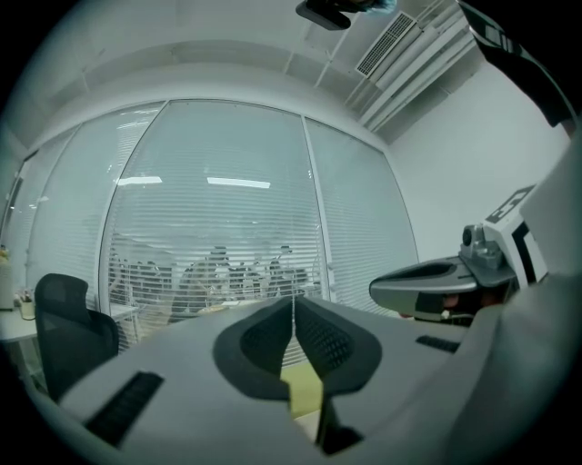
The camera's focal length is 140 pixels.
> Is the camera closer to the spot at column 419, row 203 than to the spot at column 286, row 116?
no
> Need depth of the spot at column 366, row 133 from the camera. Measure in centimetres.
132.0cm
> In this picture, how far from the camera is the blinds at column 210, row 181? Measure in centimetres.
55.5cm
